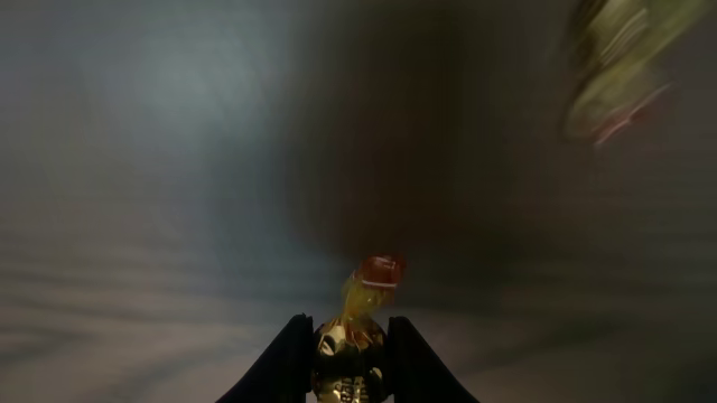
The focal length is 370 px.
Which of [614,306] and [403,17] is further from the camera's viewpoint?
[614,306]

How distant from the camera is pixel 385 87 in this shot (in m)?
0.106

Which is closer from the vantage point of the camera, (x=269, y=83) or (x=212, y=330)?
(x=269, y=83)

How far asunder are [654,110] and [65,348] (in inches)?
8.29

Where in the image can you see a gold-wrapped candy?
(375, 281)

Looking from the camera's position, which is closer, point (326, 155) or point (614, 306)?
point (326, 155)

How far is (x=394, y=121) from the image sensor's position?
0.109 m

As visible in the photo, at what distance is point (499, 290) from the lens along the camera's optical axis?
12.8cm

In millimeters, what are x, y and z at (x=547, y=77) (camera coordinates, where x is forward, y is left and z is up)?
(106, -56, 37)

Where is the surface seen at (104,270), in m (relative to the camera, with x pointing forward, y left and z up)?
(0.121, 0.083, -0.022)

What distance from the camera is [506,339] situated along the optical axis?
0.135 metres

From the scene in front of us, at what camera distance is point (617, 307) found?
13.2 cm

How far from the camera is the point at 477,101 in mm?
108

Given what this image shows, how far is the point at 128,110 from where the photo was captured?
105 millimetres

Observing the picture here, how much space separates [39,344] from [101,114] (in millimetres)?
87

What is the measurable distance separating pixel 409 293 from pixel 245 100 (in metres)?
0.082

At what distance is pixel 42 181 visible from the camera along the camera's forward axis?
0.111 m

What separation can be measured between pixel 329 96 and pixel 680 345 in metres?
0.159
